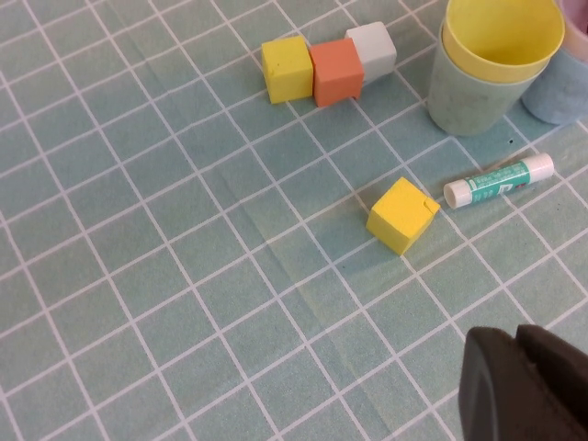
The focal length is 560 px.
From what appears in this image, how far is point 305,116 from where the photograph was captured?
1.506ft

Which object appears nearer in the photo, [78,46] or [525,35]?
[525,35]

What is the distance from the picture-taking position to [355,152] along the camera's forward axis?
1.465 feet

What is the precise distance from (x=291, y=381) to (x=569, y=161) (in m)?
0.277

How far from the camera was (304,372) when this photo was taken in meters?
0.381

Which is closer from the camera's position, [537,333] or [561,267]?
[537,333]

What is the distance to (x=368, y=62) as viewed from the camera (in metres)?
0.448

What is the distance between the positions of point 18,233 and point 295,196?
8.17 inches

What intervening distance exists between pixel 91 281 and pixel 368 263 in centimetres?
20.1

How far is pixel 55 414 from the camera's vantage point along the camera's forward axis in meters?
0.369

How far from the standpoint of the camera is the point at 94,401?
0.373m

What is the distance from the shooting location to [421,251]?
1.361 feet

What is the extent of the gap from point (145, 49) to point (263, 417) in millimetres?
320

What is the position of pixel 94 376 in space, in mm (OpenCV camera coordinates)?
(-136, 100, 379)

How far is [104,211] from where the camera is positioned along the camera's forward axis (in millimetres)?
425

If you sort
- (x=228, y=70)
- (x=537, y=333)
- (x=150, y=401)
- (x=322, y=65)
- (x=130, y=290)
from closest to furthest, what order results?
1. (x=537, y=333)
2. (x=150, y=401)
3. (x=130, y=290)
4. (x=322, y=65)
5. (x=228, y=70)

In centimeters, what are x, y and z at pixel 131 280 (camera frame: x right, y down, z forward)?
(-11.8, 3.9, 40.5)

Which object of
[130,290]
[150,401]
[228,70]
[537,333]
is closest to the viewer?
[537,333]

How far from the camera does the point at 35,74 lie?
47.3 cm

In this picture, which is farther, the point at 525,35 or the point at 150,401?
the point at 525,35

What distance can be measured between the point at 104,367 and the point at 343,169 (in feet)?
0.742

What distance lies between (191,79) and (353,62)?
0.451ft

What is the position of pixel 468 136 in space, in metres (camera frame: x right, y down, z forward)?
(0.139, -0.074, 0.453)
